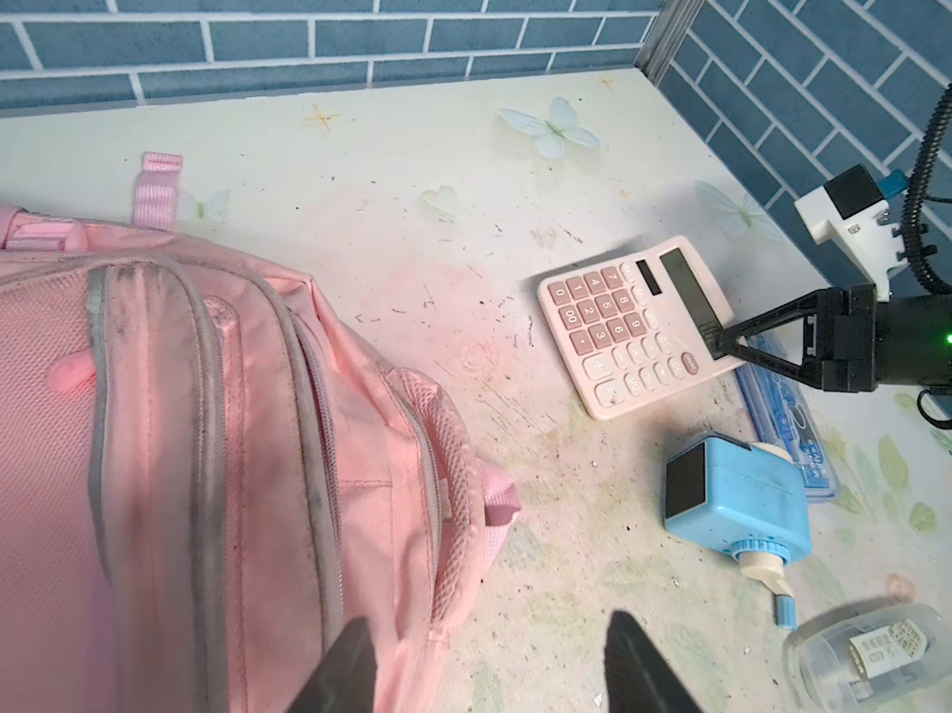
The pale rectangular calculator is the destination. Which way should the soft pink fabric backpack @ x=144, y=473 be pushed: left or right?
=> right
In the photo, compared with the pale rectangular calculator, is the soft pink fabric backpack @ x=144, y=473 down or up?
=> down
In camera depth, does carrying the soft pink fabric backpack @ x=144, y=473 to the pale rectangular calculator take it farther from the lens or closer to the lens?
=> farther
